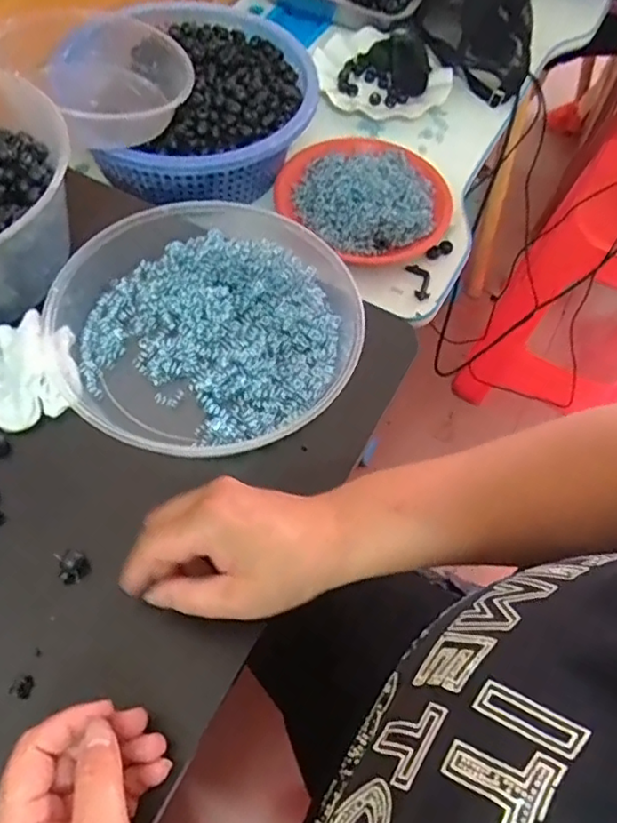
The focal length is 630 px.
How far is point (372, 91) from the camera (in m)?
0.787
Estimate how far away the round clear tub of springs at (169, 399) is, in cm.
47.6
